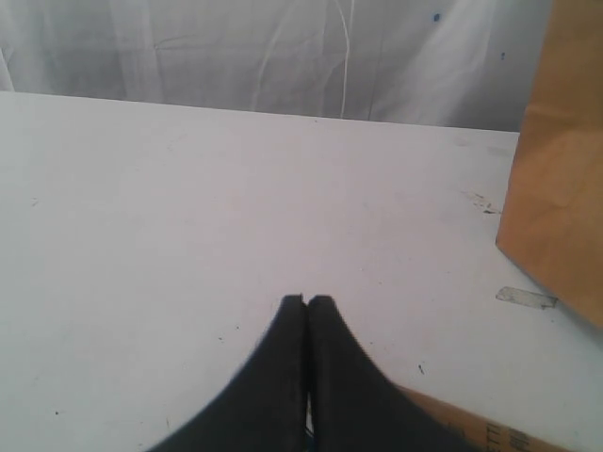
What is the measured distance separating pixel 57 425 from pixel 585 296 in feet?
1.230

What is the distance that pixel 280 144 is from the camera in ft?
2.065

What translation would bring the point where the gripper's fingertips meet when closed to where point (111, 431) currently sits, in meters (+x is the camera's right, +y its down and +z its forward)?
(-0.109, 0.098, 0.149)

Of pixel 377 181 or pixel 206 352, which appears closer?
pixel 206 352

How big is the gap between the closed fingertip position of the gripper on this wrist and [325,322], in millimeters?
22

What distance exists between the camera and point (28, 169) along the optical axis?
1.677 ft

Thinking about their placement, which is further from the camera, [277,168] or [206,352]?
[277,168]

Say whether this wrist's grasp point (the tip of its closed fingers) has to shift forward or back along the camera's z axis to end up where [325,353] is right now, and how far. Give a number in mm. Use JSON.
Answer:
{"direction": "back", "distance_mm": 33}

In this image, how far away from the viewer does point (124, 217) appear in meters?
0.450

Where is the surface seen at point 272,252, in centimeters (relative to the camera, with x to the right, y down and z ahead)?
(-2.5, 4.4, 42.3)

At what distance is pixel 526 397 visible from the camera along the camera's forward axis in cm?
31.3

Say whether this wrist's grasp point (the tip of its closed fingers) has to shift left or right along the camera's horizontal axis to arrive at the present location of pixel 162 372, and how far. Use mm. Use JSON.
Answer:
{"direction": "left", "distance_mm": 91}

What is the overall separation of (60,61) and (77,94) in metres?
0.057

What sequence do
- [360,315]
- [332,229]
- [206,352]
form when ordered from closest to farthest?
[206,352], [360,315], [332,229]

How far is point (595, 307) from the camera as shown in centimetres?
35.2

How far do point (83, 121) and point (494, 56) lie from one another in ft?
2.075

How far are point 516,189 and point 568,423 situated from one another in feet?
0.678

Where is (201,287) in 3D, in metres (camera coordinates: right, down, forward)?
(-0.080, 0.067, 0.376)

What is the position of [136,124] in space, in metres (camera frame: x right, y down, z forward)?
(-0.225, -0.111, 0.642)

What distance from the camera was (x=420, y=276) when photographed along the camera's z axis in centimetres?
41.4

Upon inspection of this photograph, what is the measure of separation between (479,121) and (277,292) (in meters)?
0.589

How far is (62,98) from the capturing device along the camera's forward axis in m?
0.702

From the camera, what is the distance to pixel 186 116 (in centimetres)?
68.4

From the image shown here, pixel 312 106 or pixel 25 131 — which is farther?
pixel 312 106

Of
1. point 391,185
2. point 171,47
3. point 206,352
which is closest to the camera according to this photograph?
point 206,352

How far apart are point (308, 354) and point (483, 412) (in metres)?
0.261

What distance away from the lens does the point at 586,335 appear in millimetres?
369
